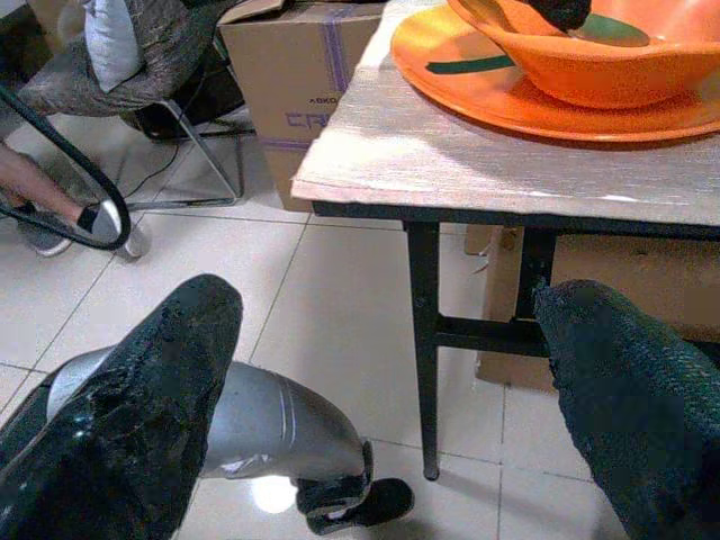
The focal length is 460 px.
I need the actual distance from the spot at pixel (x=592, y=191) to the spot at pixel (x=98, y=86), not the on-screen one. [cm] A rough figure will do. roughly 120 cm
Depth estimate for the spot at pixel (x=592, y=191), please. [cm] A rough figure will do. roughly 22 cm
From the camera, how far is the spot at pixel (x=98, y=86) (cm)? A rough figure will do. roughly 108 cm
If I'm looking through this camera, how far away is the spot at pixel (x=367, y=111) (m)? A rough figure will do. roughly 0.30 m
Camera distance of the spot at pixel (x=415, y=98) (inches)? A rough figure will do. roughly 12 in
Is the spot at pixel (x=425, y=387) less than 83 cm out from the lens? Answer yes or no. yes
